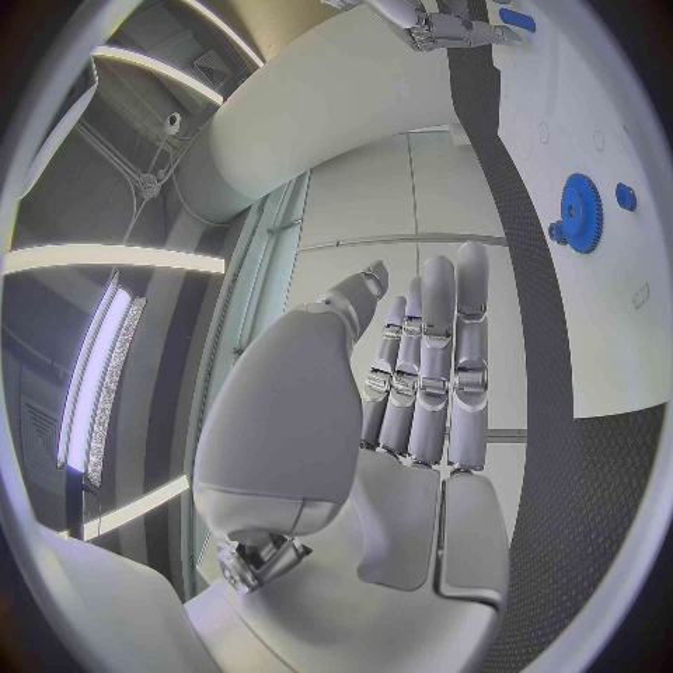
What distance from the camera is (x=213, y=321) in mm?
1626

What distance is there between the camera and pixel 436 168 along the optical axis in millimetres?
1154

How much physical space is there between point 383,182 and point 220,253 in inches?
67.72

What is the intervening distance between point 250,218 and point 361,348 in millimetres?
1716

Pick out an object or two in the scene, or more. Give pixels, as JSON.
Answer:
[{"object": "blue gear", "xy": [579, 213]}]

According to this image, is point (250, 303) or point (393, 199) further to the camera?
point (250, 303)

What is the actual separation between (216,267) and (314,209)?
917 millimetres

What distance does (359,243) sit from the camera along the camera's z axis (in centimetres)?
127.1

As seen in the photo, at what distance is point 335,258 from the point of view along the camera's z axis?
1.322m

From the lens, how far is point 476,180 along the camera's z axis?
101.9 cm

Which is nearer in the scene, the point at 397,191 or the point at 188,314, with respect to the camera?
the point at 397,191

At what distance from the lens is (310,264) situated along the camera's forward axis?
4.595 ft

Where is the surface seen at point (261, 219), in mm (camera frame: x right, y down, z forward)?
(-881, -1076, 1901)

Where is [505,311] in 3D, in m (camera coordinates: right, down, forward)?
(0.960, -0.122, 0.857)

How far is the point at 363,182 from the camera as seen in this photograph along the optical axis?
54.28 inches

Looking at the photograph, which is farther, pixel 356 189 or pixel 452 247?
pixel 356 189

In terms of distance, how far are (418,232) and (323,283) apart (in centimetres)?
70.9

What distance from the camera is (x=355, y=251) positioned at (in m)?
1.271
